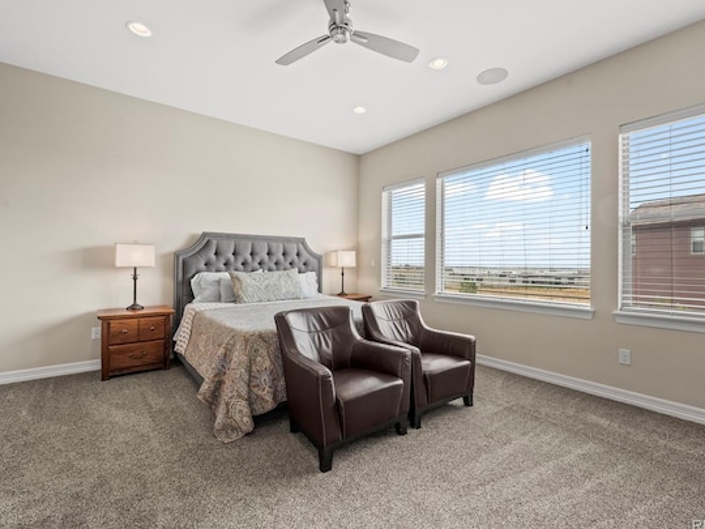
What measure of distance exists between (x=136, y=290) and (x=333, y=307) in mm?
2495

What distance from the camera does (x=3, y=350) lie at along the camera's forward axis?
3.39 meters

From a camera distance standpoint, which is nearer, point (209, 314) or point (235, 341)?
point (235, 341)

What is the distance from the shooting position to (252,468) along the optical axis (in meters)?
2.08

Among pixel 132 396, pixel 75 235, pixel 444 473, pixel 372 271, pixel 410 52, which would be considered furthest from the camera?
pixel 372 271

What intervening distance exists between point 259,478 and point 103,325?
247 cm

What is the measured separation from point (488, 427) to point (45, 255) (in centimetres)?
431

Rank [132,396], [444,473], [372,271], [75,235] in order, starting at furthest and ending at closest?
[372,271]
[75,235]
[132,396]
[444,473]

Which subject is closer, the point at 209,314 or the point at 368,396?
the point at 368,396

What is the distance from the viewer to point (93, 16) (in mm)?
2624

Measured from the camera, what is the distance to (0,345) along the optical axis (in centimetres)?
337

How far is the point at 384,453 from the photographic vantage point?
2.23 m

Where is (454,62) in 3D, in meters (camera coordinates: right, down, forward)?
(0.91, -1.79, 3.10)

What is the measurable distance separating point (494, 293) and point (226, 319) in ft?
9.40

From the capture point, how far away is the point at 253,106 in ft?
13.4

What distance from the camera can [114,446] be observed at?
2.33m

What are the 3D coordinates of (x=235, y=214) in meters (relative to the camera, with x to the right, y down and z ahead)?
(-1.51, -0.65, 4.65)

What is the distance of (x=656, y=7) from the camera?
7.88 ft

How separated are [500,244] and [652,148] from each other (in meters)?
1.55

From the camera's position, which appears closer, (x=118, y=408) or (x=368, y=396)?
(x=368, y=396)

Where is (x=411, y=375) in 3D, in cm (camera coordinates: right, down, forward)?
(42, 78, 252)

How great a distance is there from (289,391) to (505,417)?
1.65m

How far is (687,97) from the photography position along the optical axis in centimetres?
261
